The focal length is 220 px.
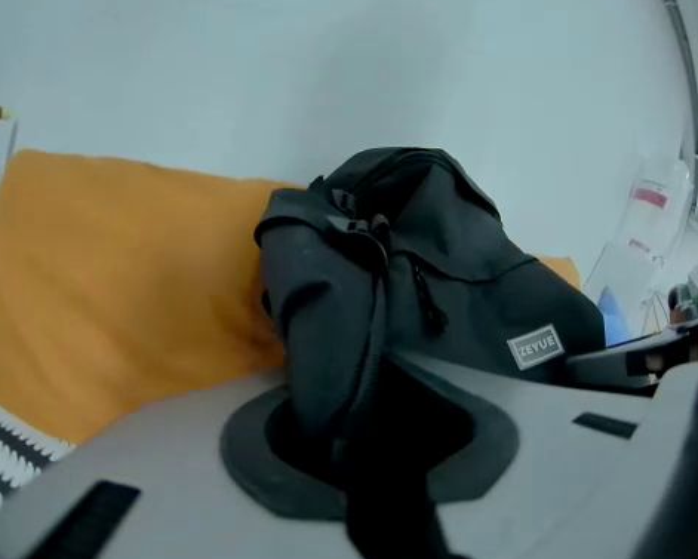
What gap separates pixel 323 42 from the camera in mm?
232

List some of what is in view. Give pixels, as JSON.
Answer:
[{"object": "backpack", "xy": [460, 267]}]

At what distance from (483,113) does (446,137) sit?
0.345ft

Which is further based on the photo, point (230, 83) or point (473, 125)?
point (473, 125)

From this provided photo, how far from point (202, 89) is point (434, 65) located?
39.8 cm

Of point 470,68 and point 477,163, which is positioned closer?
point 470,68

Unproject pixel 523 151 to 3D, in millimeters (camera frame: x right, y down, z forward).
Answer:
(412, -287, 383)

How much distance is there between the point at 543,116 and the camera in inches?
13.20

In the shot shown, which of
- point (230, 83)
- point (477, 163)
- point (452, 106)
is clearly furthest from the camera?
point (477, 163)

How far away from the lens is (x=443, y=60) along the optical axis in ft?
0.863

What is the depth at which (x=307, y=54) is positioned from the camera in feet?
0.787

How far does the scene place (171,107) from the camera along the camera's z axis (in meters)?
0.243

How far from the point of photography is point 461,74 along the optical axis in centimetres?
28.1

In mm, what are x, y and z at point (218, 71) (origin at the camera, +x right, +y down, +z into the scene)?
(-211, -311, 231)

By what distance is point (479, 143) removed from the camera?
0.361m

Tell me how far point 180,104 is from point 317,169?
260mm

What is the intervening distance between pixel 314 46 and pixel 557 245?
877 millimetres

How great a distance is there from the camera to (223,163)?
1.027 feet
